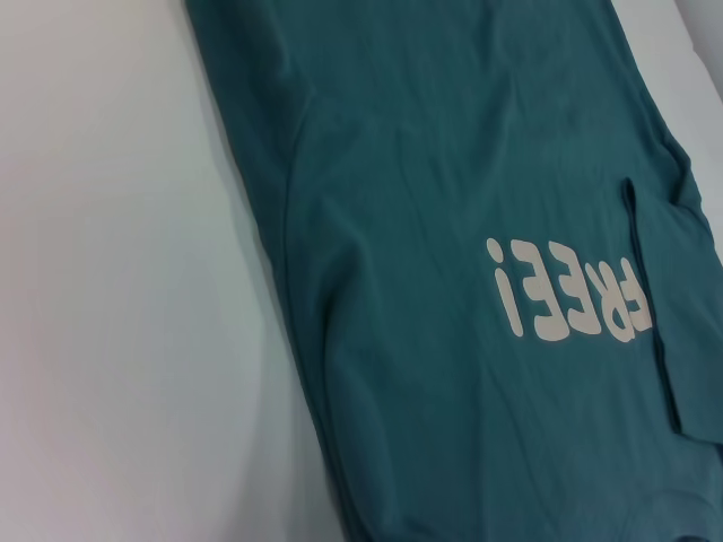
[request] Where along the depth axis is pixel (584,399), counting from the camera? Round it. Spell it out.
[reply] thirty-four centimetres
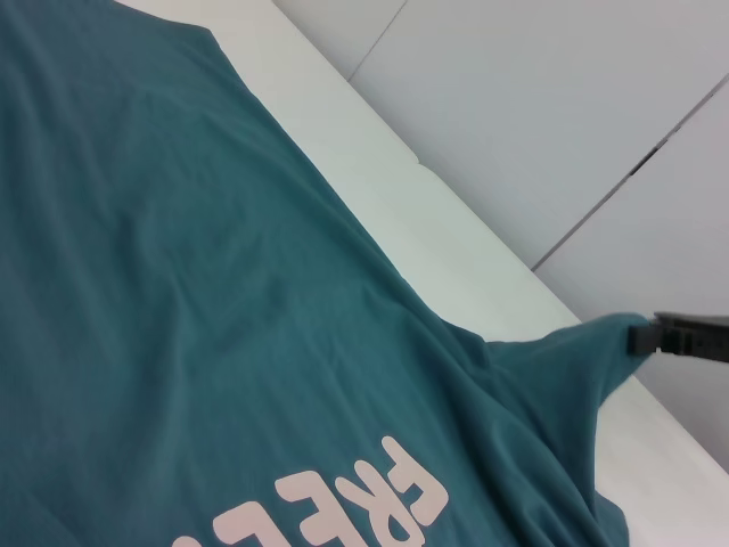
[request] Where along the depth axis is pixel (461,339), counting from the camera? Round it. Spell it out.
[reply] fifty-two centimetres
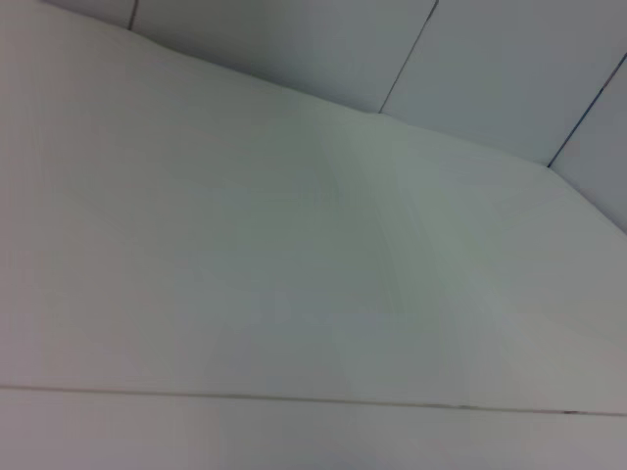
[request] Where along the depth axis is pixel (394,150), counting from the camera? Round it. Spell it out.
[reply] eighty-three centimetres
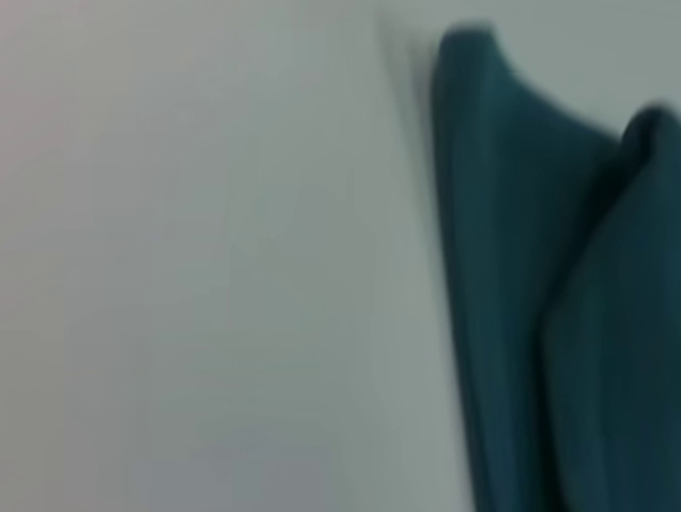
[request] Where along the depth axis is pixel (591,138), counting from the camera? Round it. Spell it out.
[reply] thirty-two centimetres
